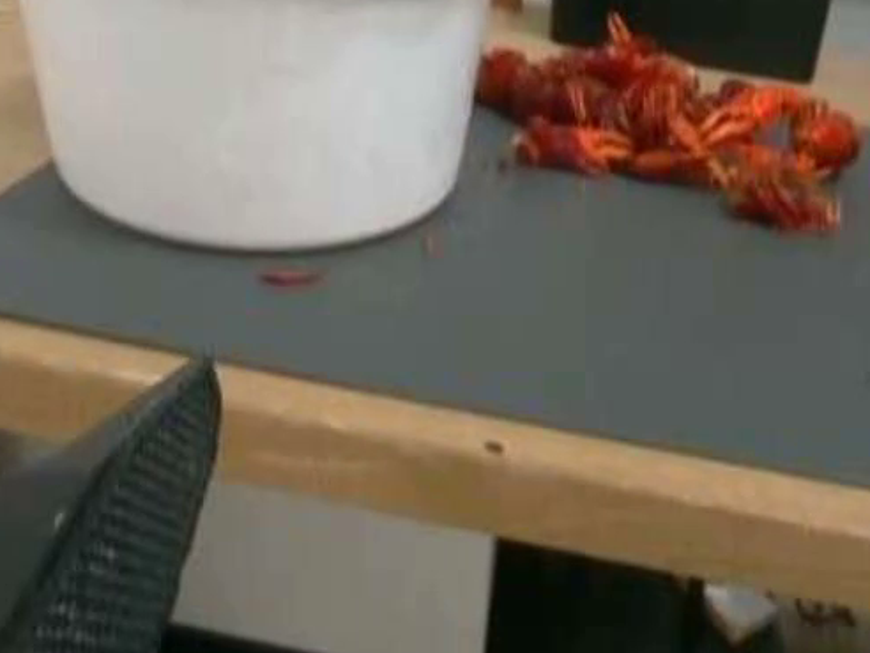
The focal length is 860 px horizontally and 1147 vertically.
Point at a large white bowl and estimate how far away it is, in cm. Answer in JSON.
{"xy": [255, 45], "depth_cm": 30.1}
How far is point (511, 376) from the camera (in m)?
0.297
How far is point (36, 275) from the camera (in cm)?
30.8
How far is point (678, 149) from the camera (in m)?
0.473
